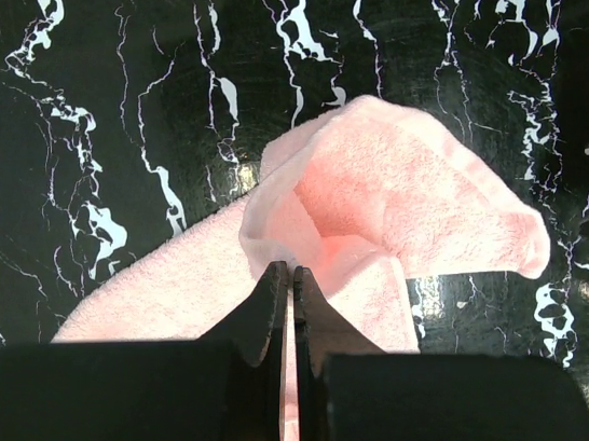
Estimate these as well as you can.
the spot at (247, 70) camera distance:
26 cm
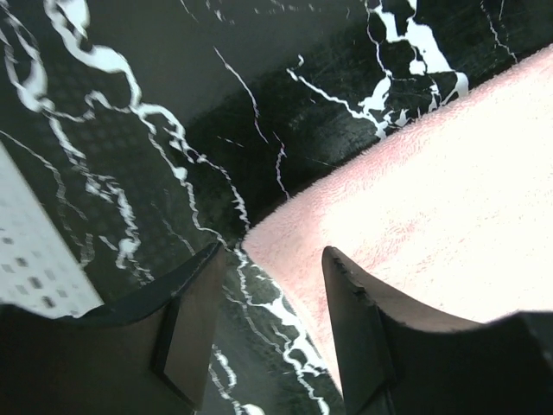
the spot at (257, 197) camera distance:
19 cm
